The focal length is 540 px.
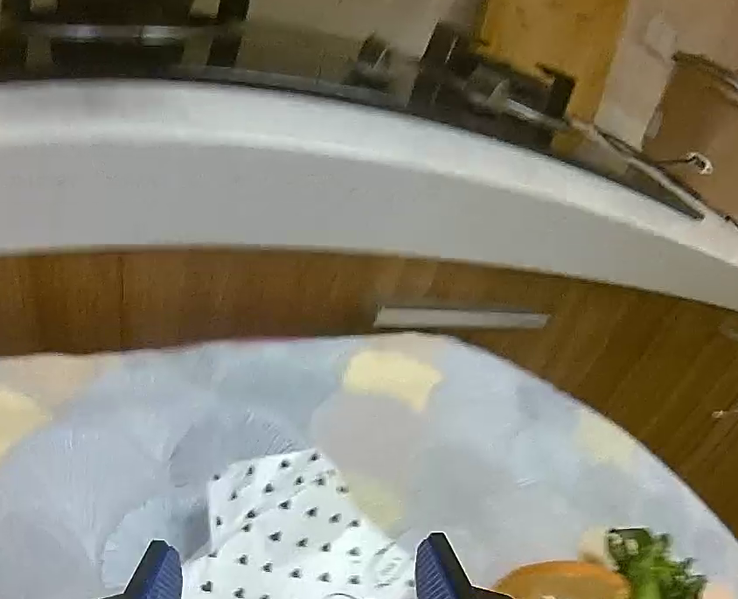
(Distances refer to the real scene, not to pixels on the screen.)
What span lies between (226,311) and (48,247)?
0.10 metres

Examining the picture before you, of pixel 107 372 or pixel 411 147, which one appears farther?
pixel 411 147

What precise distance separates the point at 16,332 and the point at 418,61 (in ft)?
1.66

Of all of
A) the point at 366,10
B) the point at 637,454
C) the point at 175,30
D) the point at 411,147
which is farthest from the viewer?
the point at 366,10

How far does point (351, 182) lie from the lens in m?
0.24

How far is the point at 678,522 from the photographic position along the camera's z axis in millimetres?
275

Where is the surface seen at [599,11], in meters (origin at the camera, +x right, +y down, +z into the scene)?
(0.437, -0.559, 0.841)

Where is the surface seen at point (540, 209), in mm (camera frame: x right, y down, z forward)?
(98, -54, 297)

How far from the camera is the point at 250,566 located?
0.519 feet

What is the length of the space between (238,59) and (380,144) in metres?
0.14

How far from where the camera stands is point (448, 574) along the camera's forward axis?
9.2 centimetres

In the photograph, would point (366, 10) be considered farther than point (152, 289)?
Yes

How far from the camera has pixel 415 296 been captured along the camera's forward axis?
322 millimetres

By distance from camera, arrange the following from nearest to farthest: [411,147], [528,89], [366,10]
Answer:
[411,147]
[528,89]
[366,10]

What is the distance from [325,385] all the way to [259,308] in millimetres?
58

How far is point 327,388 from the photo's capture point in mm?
251

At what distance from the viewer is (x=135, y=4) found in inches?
14.40

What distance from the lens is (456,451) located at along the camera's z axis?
25.1cm

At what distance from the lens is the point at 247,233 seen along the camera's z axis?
0.23 metres

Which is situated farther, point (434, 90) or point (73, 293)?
point (434, 90)

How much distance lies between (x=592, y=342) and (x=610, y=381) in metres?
0.10

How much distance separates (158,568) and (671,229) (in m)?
0.44

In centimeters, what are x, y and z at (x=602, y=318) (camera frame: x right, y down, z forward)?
(19.9, 0.8, 42.9)
